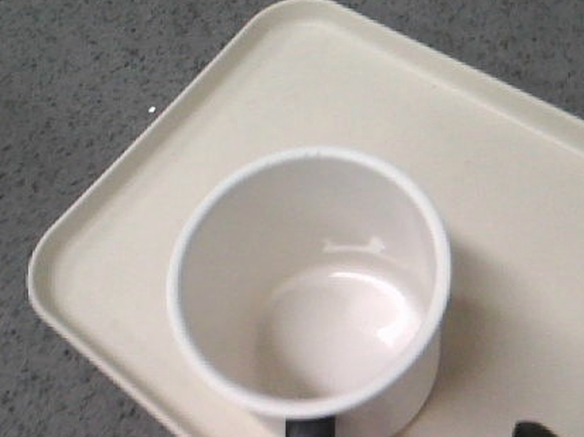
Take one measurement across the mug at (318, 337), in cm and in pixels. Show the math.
Real span ≈ 8.4 cm
Edges: (225, 396), (449, 255)
Span in the image = √((449 − 225)² + (396 − 255)²) = 265 px
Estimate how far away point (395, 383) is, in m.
0.220
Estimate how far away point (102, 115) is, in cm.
38.4
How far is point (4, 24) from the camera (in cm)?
42.5
